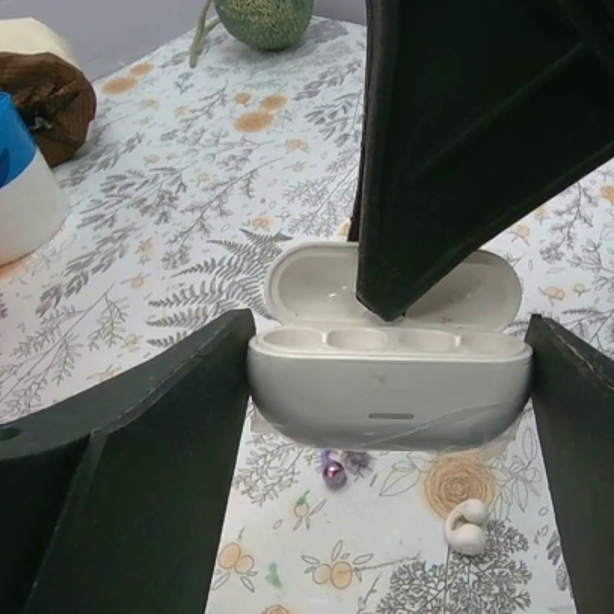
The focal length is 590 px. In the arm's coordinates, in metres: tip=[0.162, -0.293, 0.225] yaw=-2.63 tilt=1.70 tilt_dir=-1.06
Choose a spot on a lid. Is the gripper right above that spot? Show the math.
Lid: pixel (310, 285)
Going straight down, the gripper lands at: (391, 328)
Gap right in the image ~ -0.021 m
Gap up in the image ~ 0.012 m
Image right, in the arm's axes = (cos(yaw), sin(yaw)) = (cos(-2.63), sin(-2.63)) = (-0.872, -0.490)
Image up, in the arm's axes = (-sin(yaw), cos(yaw)) = (0.490, -0.872)
Move = gap right * image right + gap up * image up = -0.021 * (-0.872, -0.490) + 0.012 * (0.490, -0.872) = (0.024, 0.000) m
Goal = tip + move = (0.162, -0.293) + (0.024, 0.000) = (0.186, -0.293) m
Distance to move = sqrt(0.024**2 + 0.000**2) = 0.024 m
Lined up (within 0.02 m)? 0.024 >= 0.02, so no
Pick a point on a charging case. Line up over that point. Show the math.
Charging case: pixel (343, 379)
Going straight down, the gripper lands at: (391, 328)
Gap right in the image ~ -0.009 m
Gap up in the image ~ -0.025 m
Image right, in the arm's axes = (cos(yaw), sin(yaw)) = (cos(-2.63), sin(-2.63)) = (-0.872, -0.490)
Image up, in the arm's axes = (-sin(yaw), cos(yaw)) = (0.490, -0.872)
Move = gap right * image right + gap up * image up = -0.009 * (-0.872, -0.490) + (-0.025) * (0.490, -0.872) = (-0.004, 0.026) m
Goal = tip + move = (0.162, -0.293) + (-0.004, 0.026) = (0.158, -0.267) m
Distance to move = sqrt((-0.004)**2 + 0.026**2) = 0.026 m
Lined up already (within 0.02 m)? 0.026 >= 0.02, so no
